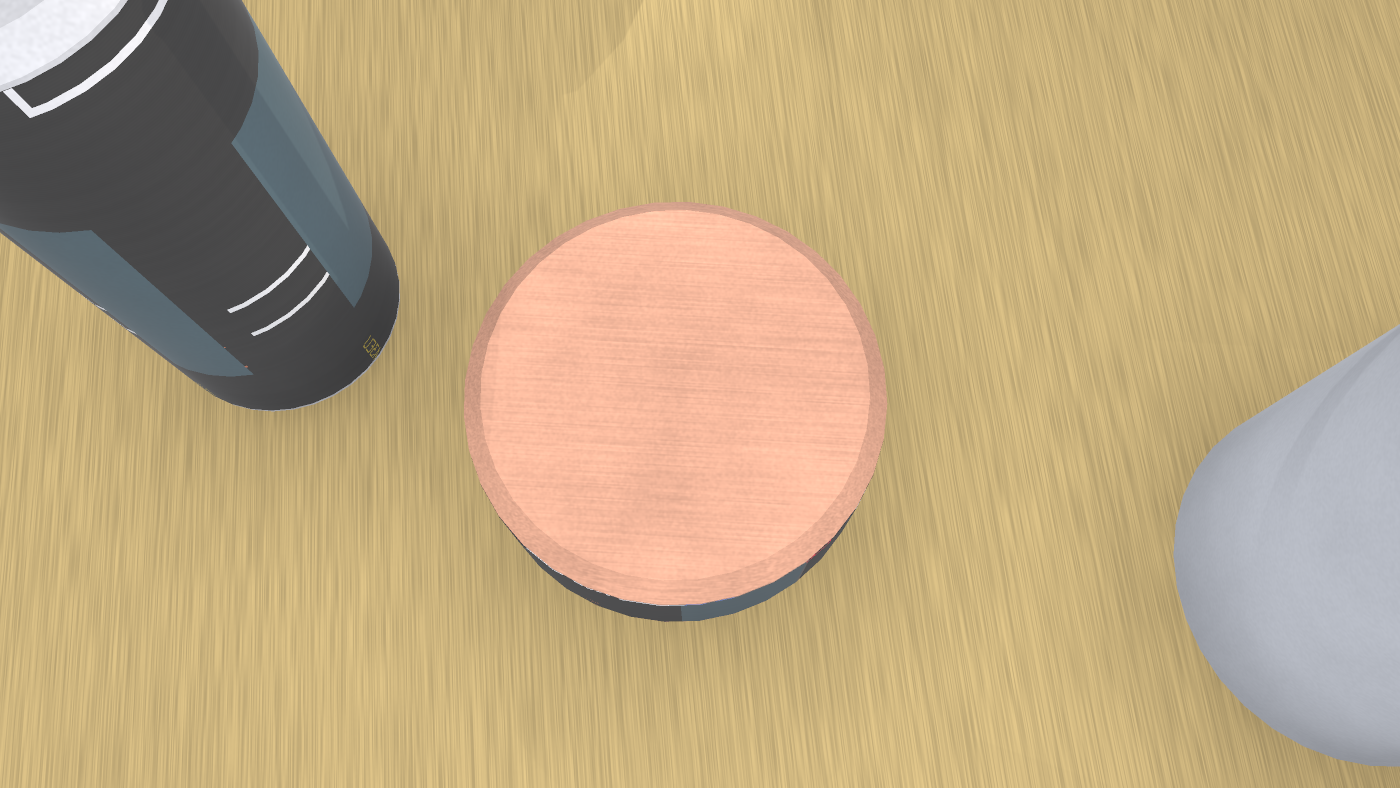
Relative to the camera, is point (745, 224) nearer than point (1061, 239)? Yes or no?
Yes.
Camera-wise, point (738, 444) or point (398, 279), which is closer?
Of point (738, 444) and point (398, 279), the shallower in depth is point (738, 444).
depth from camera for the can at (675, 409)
The can at (675, 409) sits 0.226m from the camera.
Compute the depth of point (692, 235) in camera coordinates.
The range from the camera to point (692, 235) is 0.238m.
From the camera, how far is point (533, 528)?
Point (533, 528) sits 0.220m from the camera.
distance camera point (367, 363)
The camera is separated from point (367, 363) by 0.259m.
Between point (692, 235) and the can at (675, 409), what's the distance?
Going straight from point (692, 235) to the can at (675, 409) covers 0.038m.
